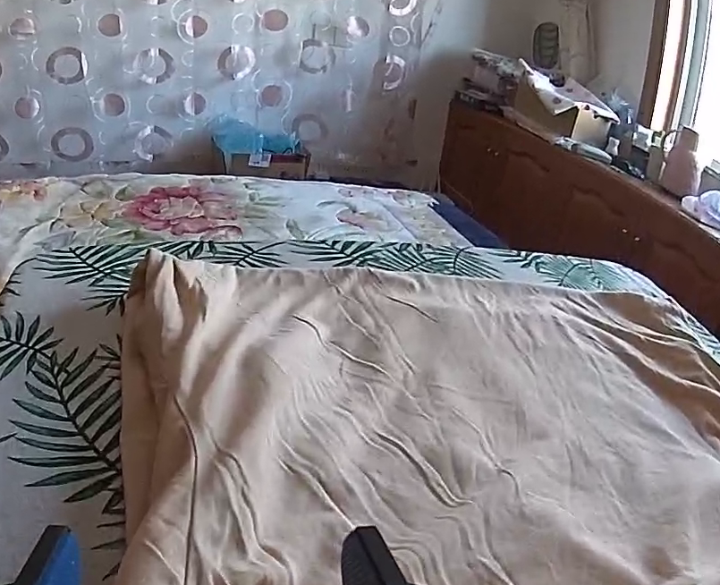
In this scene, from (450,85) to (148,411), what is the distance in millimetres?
2264

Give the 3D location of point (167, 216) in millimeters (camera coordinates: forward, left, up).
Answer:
(1129, 400, 170)

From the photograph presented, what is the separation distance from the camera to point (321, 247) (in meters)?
0.453

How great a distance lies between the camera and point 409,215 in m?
1.454

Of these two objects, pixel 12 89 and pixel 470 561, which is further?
pixel 12 89

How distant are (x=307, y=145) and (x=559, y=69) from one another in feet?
3.710

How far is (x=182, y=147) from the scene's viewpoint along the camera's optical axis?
194.2 cm

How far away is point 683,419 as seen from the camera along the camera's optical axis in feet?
1.133

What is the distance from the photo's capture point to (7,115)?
5.259 feet

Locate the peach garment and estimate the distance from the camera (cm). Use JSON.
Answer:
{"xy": [449, 447], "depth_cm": 26.1}

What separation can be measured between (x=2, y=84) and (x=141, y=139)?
0.557m

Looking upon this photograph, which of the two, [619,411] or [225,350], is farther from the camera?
[619,411]

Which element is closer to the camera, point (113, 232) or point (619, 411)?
point (619, 411)

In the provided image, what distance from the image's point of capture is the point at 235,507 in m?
0.181

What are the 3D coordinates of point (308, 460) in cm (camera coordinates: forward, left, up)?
(21.8, 2.0, -6.8)

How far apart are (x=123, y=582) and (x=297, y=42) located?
208.0 cm

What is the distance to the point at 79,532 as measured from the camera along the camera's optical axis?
0.175m

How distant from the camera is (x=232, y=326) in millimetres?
301

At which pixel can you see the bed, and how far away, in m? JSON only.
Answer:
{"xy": [82, 394], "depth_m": 0.245}
